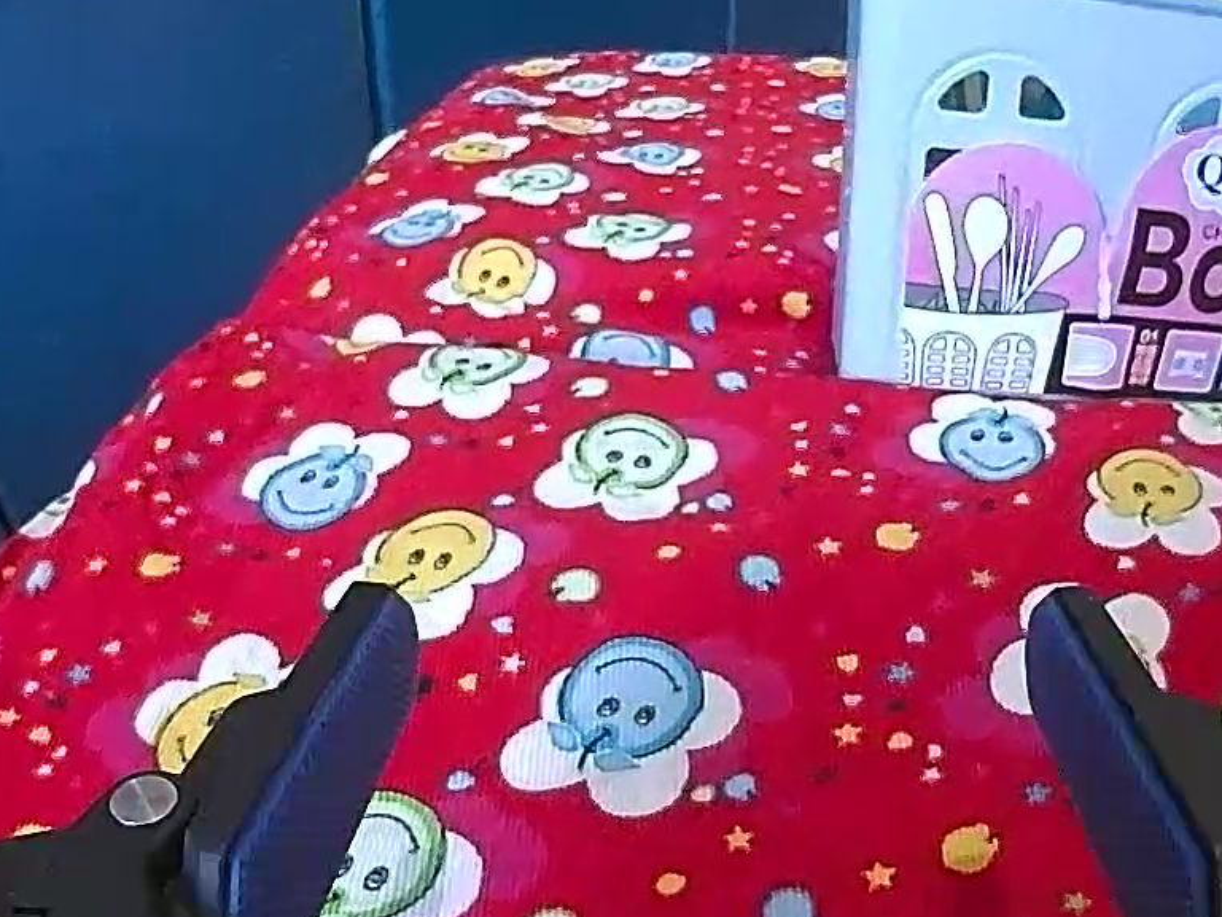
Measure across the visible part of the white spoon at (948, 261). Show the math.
True size ~ 3.2 cm
Opposite edges: (933, 190), (959, 312)
Size in the image = sqrt((959 - 933)**2 + (312 - 190)**2) = 125 px
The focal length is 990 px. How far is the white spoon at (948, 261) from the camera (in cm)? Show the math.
Depth = focal length * true size / size in the image = 990 * 3.2 / 125 = 25.3 cm
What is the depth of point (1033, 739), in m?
0.158
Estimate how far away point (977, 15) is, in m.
0.219
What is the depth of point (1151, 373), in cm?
25.2
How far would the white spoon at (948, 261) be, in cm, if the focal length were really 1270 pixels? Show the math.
Depth = focal length * true size / size in the image = 1270 * 3.2 / 125 = 32.5 cm
